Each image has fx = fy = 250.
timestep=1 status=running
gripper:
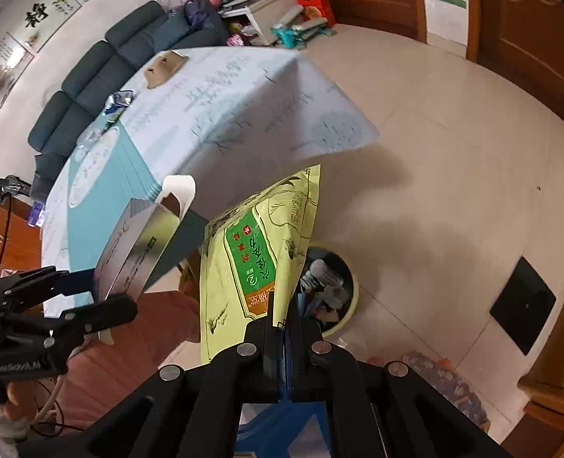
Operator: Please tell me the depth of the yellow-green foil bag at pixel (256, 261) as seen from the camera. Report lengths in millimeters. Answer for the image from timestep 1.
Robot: 127 millimetres
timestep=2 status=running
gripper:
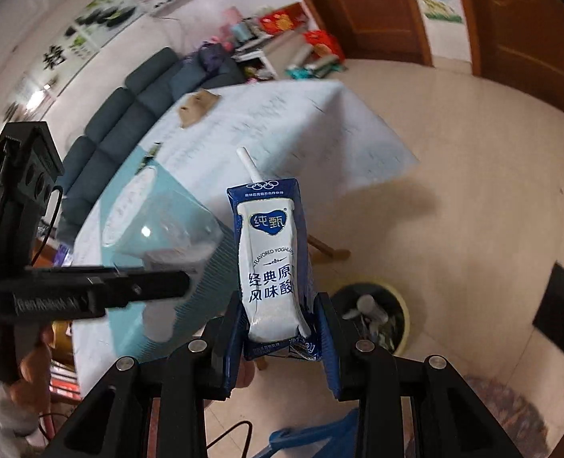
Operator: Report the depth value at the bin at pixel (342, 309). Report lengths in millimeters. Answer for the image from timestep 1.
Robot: 746 millimetres
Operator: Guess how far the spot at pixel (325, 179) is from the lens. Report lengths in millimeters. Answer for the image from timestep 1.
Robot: 1053 millimetres
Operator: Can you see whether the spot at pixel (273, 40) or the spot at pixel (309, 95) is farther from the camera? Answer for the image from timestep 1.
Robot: the spot at pixel (273, 40)
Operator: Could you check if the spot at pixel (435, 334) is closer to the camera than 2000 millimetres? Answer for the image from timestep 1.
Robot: yes
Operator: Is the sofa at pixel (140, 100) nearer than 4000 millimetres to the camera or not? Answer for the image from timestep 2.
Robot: yes
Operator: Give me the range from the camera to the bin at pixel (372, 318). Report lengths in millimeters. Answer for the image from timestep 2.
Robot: 666 millimetres
